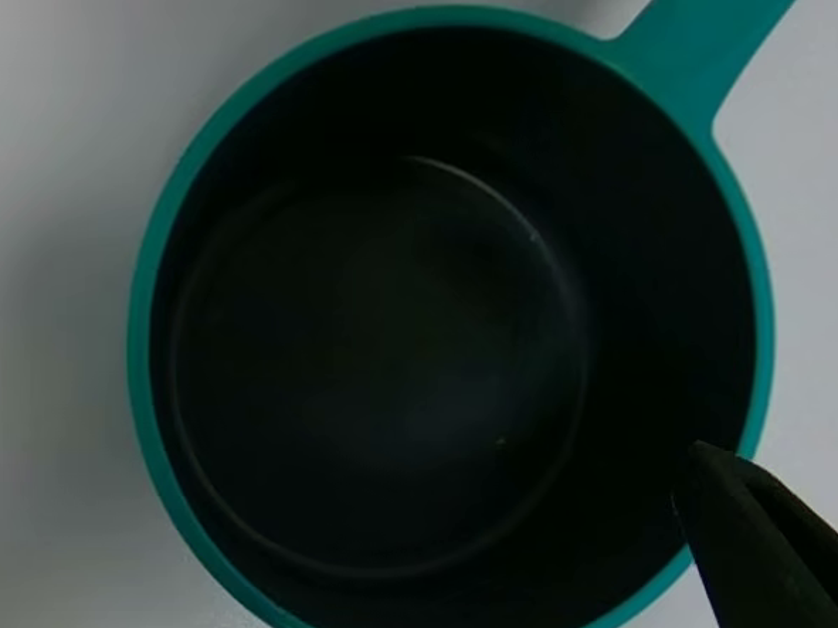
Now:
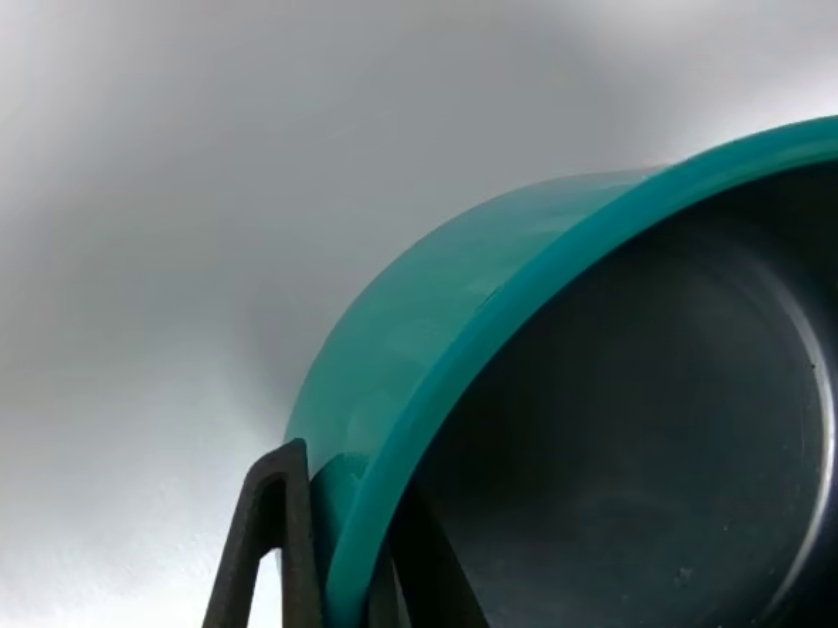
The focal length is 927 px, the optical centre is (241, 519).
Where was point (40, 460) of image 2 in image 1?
[127, 586]
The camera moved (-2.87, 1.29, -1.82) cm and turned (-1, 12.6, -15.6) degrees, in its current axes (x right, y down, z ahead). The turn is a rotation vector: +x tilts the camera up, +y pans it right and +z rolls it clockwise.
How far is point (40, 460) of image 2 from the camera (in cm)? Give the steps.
Same point in image 1: (127, 586)
Lens distortion: small
Corrected for the turn = (127, 586) rotated by (1, -12.6, 15.6) degrees = (-99, 510)
Disparity in x = -99 − 40 = -139 px
Pixels from centre = -99 − 241 = -340 px
Depth = (focal length × move right − pixels from centre × move ahead) ÷ disparity = (927 × (-2.87) − (-340) × (-1.82)) ÷ (-139) = (-2660.49 − 618.8) ÷ (-139) = -3279.29 ÷ (-139) = 23.6 cm
